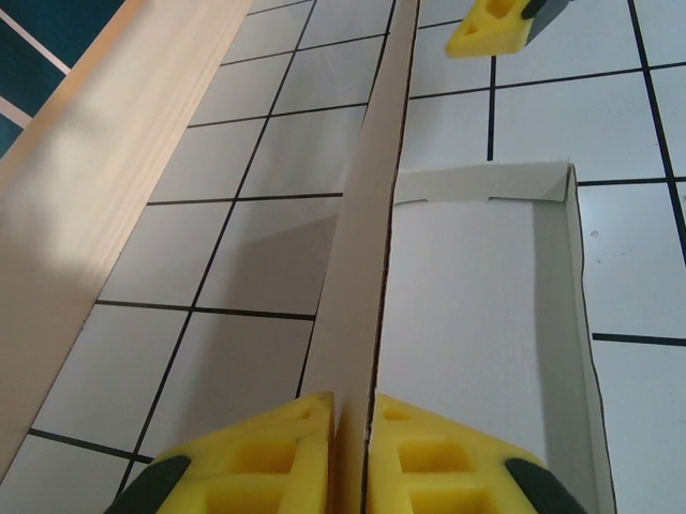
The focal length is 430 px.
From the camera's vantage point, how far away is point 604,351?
20.8 centimetres

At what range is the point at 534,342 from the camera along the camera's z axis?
22.1cm

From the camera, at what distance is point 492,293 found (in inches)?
9.51

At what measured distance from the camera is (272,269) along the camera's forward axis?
0.990 feet

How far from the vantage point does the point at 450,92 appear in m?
0.340

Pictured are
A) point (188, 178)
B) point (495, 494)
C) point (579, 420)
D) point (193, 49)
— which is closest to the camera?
point (495, 494)

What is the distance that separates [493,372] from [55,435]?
0.289m

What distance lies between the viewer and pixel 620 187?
0.251 m

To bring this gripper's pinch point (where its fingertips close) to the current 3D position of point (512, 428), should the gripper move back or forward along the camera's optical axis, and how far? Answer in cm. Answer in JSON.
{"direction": "forward", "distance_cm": 10.9}

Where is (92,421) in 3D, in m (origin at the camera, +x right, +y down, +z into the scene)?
(-0.167, 0.109, 0.282)

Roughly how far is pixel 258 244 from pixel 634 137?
26.1cm

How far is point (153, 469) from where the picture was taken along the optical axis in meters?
0.061

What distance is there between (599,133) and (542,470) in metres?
0.279

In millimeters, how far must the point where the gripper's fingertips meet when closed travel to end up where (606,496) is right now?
156

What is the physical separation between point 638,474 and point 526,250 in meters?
0.121

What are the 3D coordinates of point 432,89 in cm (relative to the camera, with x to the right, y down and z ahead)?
(7.6, -14.0, 34.9)

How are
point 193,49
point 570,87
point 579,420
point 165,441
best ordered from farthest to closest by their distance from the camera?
1. point 193,49
2. point 570,87
3. point 165,441
4. point 579,420

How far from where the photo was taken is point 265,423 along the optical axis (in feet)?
0.248

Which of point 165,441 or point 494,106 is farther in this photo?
point 494,106

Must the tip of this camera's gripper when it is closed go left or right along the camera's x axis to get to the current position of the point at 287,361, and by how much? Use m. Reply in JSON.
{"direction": "left", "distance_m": 0.034}

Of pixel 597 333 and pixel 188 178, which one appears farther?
pixel 188 178

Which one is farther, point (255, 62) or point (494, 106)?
point (255, 62)

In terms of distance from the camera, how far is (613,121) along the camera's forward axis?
0.276 metres

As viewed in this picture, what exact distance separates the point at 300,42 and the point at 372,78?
0.409ft

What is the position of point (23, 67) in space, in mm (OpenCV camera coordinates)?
(-220, -132, 290)

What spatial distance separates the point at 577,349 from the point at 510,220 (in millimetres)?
87

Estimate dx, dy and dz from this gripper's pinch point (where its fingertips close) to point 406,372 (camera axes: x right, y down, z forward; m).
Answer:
(0.035, 0.028, 0.140)
